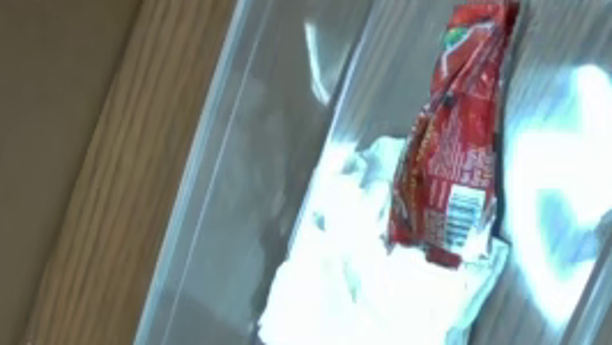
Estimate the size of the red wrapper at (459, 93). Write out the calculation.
Actual span ~ 12.9 cm
Edge pixels: (436, 262), (473, 2)
Span in the image = sqrt((473 - 436)**2 + (262 - 2)**2) = 263 px
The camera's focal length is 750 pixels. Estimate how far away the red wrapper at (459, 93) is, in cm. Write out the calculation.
Distance = focal length * actual span / span in the image = 750 * 12.9 / 263 = 36.8 cm
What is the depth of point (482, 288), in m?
0.374
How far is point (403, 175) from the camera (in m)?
0.355
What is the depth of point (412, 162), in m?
0.354
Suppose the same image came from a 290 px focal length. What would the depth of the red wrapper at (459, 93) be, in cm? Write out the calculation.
Distance = focal length * actual span / span in the image = 290 * 12.9 / 263 = 14.2 cm
